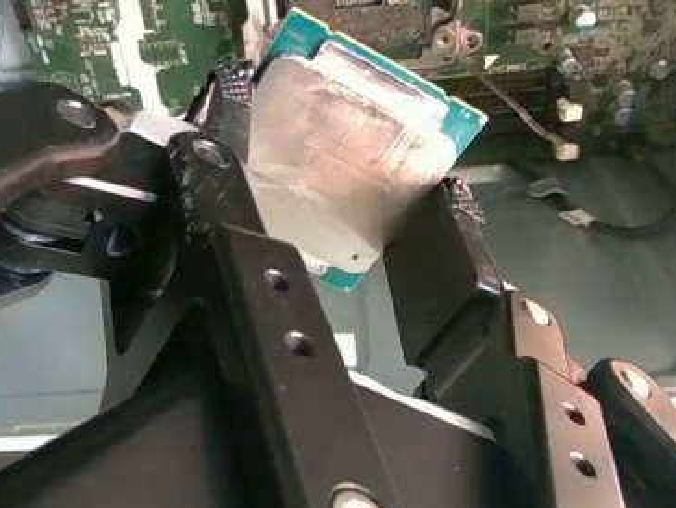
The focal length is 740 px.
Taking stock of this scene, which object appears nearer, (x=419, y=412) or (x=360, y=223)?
(x=419, y=412)

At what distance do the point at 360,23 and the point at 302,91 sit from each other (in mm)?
177

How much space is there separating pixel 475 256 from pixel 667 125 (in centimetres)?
25.1

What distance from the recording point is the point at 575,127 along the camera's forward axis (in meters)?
0.33

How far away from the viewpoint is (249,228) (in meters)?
0.10

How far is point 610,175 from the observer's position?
1.115 ft

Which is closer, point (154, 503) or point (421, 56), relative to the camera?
point (154, 503)

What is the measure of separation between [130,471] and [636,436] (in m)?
0.07

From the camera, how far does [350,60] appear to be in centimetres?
13.4

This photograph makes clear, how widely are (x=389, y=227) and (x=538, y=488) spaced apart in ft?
0.26

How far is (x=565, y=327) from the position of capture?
0.907 ft

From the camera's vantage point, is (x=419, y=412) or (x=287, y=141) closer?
(x=419, y=412)

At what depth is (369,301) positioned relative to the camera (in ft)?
0.95

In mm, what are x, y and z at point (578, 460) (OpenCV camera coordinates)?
(28, 24, 89)

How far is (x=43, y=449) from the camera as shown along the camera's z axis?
64 millimetres

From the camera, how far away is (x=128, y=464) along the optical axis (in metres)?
0.06

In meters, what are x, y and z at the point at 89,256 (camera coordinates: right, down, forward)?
(-0.035, 0.000, 0.103)

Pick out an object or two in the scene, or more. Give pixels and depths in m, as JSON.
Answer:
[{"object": "cpu", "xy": [345, 160], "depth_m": 0.145}]
